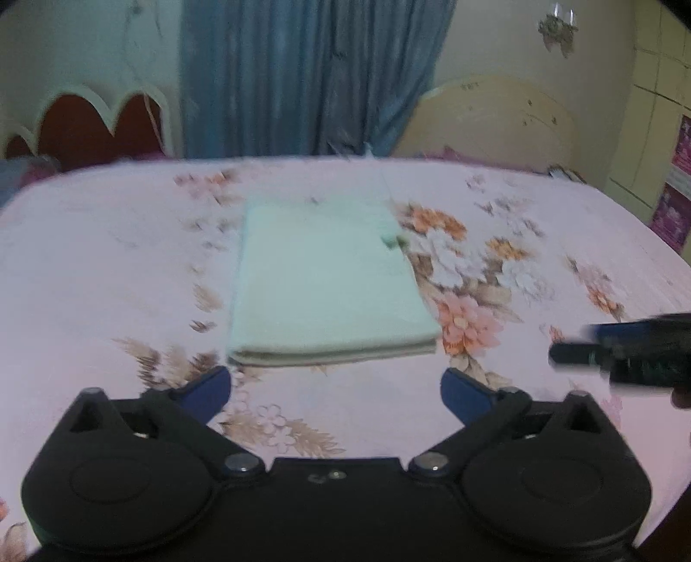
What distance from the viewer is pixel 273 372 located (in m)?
0.249

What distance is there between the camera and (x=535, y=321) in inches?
12.80

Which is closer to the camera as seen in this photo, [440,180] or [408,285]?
[408,285]

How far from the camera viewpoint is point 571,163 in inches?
71.82

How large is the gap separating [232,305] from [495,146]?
6.696 feet

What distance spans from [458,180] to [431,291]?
17.51 inches

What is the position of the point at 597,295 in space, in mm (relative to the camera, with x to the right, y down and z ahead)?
(399, 3, 376)

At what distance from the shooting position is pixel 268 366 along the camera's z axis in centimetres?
25.2

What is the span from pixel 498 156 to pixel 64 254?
2195mm

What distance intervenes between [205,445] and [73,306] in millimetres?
337

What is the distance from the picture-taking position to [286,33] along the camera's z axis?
120.3 cm

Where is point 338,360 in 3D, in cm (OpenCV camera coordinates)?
(0.0, 5.5, 26.1)

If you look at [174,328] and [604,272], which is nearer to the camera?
[174,328]

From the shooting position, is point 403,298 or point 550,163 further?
point 550,163

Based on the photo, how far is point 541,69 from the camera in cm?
139.9

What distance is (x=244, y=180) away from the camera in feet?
1.810

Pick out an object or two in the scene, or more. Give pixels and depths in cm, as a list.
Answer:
- pink floral bedsheet [108, 268]: 32.9 cm
- pale green folded cloth [328, 285]: 30.4 cm

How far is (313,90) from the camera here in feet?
4.619
